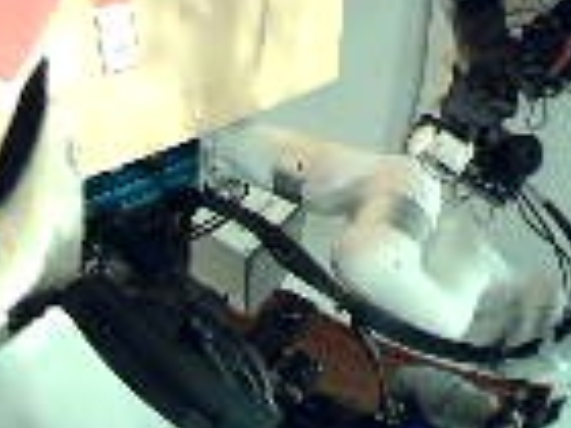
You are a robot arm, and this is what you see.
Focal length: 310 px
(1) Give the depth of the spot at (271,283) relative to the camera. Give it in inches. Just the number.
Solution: 61.1
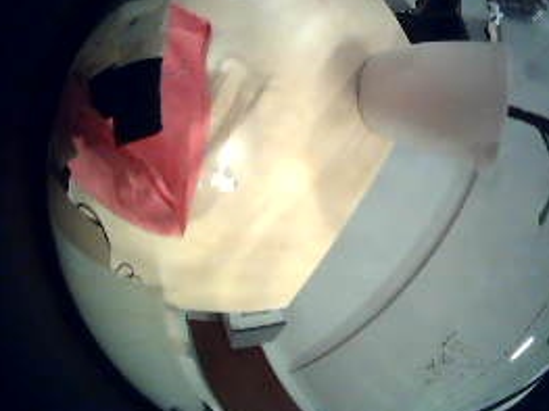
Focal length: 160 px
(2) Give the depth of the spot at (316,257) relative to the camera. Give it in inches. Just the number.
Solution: 14.7
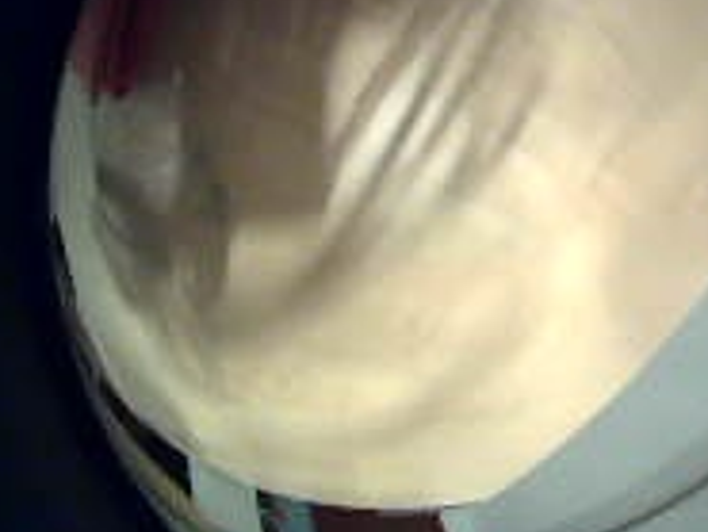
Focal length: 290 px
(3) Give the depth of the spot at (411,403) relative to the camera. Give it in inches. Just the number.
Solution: 6.1
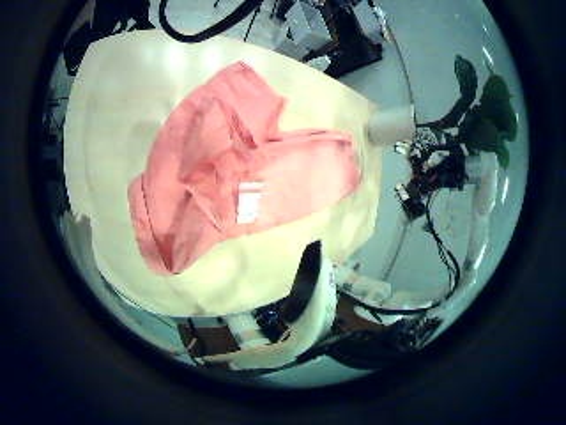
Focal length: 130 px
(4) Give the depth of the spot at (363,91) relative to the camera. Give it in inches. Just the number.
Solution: 45.0
